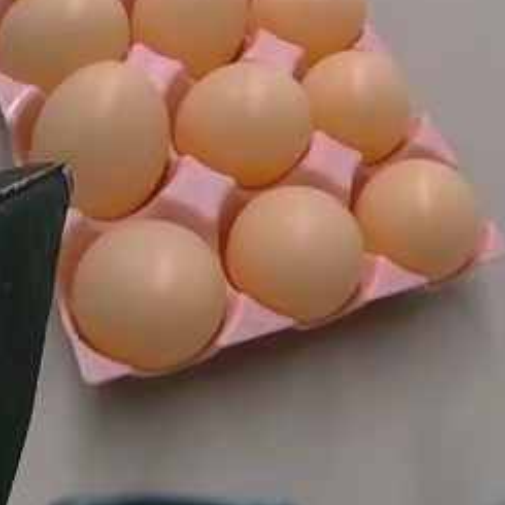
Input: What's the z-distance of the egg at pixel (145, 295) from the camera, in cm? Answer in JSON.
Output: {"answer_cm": 19.9}
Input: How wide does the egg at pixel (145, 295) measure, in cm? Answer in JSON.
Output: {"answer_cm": 4.0}
